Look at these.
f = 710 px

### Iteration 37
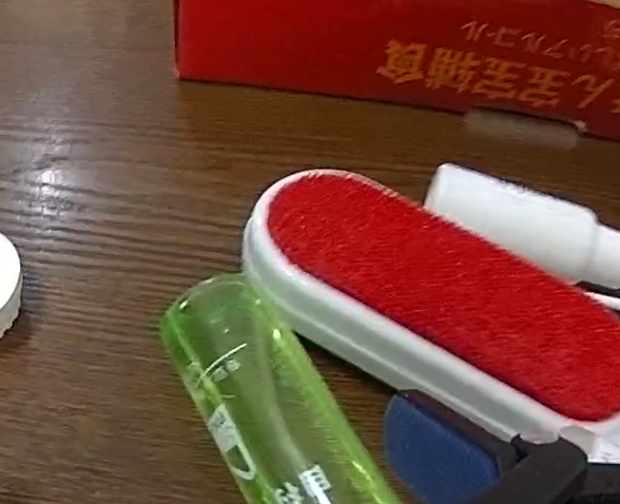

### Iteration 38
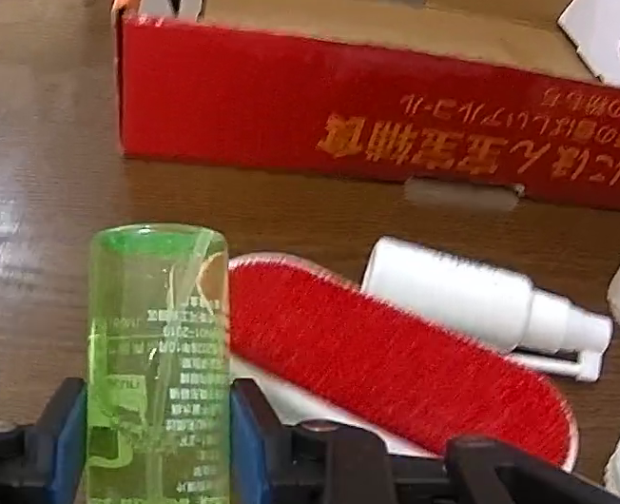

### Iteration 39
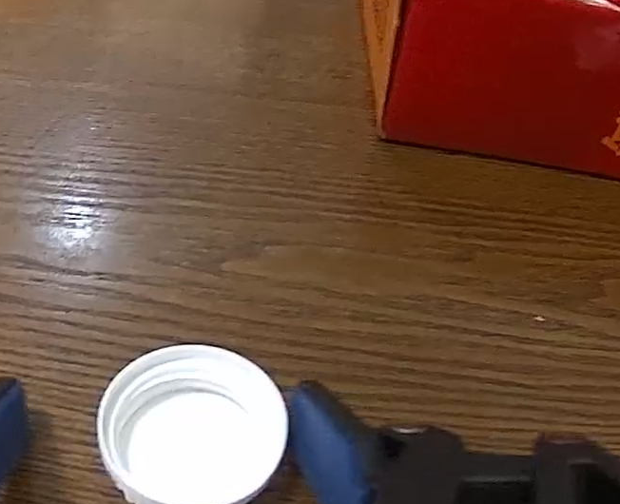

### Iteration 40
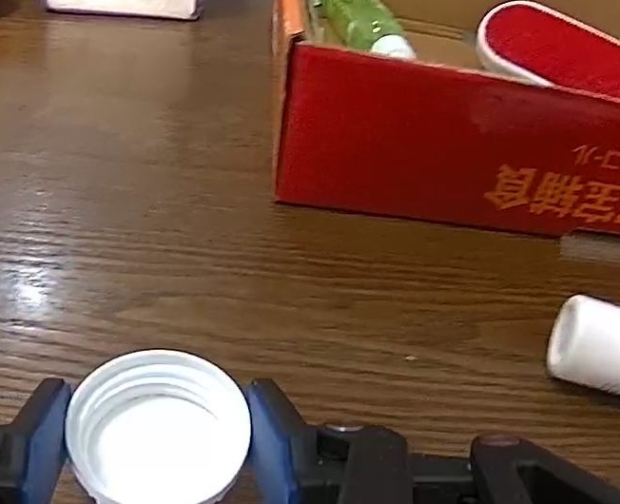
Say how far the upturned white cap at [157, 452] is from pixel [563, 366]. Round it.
approximately 15 centimetres
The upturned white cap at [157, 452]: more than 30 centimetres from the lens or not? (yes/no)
no
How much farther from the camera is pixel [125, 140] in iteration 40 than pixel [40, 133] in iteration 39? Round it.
7 centimetres
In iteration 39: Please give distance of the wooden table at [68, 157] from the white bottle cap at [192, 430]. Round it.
approximately 12 centimetres
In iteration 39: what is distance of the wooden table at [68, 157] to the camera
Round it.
approximately 23 centimetres
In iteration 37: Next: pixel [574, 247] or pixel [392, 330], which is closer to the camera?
pixel [392, 330]
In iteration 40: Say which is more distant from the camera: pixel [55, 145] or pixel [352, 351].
pixel [55, 145]
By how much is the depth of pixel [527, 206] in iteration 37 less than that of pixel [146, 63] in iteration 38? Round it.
4 centimetres
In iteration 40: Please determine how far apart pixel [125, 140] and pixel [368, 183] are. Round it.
approximately 11 centimetres
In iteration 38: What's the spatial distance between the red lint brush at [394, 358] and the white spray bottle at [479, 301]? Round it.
approximately 5 centimetres
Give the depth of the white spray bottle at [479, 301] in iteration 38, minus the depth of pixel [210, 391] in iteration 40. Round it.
10 centimetres
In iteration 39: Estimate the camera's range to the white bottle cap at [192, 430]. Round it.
approximately 15 centimetres
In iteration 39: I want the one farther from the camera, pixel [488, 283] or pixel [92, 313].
pixel [488, 283]
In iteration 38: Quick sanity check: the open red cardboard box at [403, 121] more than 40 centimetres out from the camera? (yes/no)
no
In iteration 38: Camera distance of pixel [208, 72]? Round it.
approximately 28 centimetres
